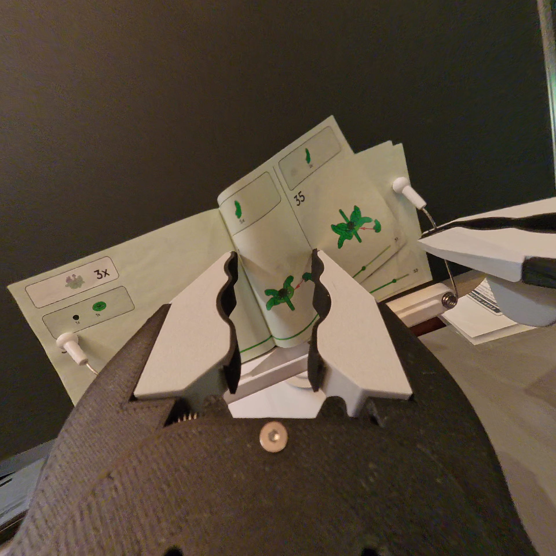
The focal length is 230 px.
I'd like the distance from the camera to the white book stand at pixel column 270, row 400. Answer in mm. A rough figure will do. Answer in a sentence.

The white book stand at pixel column 270, row 400 lies at roughly 280 mm from the camera.

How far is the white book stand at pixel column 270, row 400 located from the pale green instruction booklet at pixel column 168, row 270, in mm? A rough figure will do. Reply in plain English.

Straight-line distance, the white book stand at pixel column 270, row 400 to the pale green instruction booklet at pixel column 168, row 270: 211 mm.

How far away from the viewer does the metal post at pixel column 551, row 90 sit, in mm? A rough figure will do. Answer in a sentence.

The picture puts the metal post at pixel column 551, row 90 at a depth of 175 mm.

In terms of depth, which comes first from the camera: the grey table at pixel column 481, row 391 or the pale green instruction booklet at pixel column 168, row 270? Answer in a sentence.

In the depth comparison of the grey table at pixel column 481, row 391 and the pale green instruction booklet at pixel column 168, row 270, the closer one is the pale green instruction booklet.

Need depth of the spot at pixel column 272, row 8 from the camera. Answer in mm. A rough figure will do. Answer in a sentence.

From where the picture was taken, the spot at pixel column 272, row 8 is about 140 mm away.

